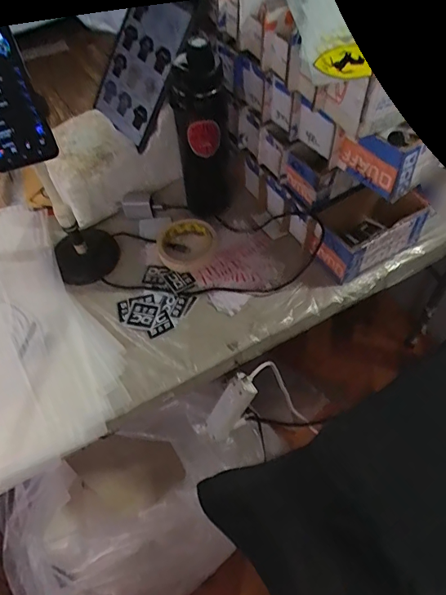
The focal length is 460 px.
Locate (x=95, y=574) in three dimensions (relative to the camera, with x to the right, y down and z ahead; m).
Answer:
(-0.207, 0.450, 0.748)

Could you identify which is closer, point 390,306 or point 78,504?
point 78,504

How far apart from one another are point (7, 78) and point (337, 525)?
22.12 inches

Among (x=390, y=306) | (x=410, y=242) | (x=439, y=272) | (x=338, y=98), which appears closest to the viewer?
(x=338, y=98)

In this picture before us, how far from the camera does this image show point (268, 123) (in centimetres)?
66.4

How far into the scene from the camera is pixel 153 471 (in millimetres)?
924

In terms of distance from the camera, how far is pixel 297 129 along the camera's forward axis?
62.4 cm

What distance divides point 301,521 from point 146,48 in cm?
67.2

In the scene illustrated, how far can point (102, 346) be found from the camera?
64.1cm

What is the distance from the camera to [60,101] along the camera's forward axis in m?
1.084

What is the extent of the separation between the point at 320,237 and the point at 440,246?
219 mm

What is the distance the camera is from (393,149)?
0.512 metres

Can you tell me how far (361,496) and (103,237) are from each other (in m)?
0.554

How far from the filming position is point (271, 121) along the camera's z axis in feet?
2.174

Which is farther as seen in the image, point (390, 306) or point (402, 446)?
point (390, 306)

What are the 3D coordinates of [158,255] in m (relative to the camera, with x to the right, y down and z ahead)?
(-0.103, -0.068, 0.741)

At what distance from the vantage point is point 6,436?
0.570 meters

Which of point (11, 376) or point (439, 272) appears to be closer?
point (11, 376)

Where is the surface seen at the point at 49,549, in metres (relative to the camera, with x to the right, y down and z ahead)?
(-0.288, 0.419, 0.763)

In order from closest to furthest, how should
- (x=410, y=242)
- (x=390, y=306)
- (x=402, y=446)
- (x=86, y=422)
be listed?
(x=402, y=446) → (x=86, y=422) → (x=410, y=242) → (x=390, y=306)

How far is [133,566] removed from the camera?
761 millimetres

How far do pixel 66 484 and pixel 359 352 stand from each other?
38.71 inches

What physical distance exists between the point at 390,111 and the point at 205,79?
244mm
